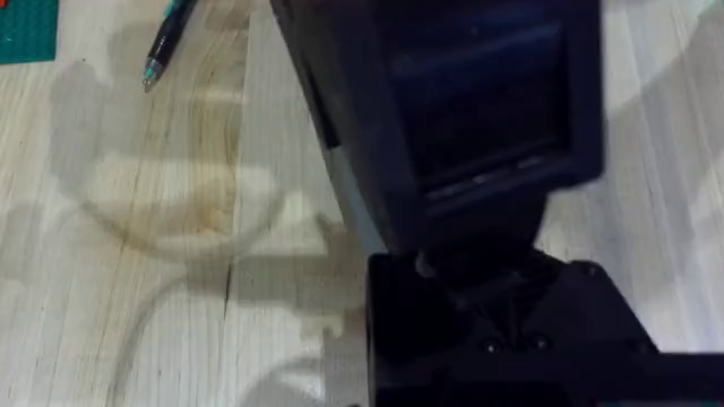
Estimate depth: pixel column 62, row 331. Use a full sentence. From where the picture was taken, pixel column 62, row 331 is about 23.6 cm away.
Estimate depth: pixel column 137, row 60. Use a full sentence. From where the picture was taken, pixel column 137, row 60 is about 28.4 cm away.
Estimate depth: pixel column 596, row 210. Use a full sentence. From where the picture was taken, pixel column 596, row 210 is about 26.9 cm away.
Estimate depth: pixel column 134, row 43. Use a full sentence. From where the picture was taken, pixel column 134, row 43 is about 28.7 cm away.
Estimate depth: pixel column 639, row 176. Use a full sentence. From where the picture was taken, pixel column 639, row 176 is about 27.7 cm away.
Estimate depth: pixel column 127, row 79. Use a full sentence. From where the picture was taken, pixel column 127, row 79 is about 28.0 cm away.
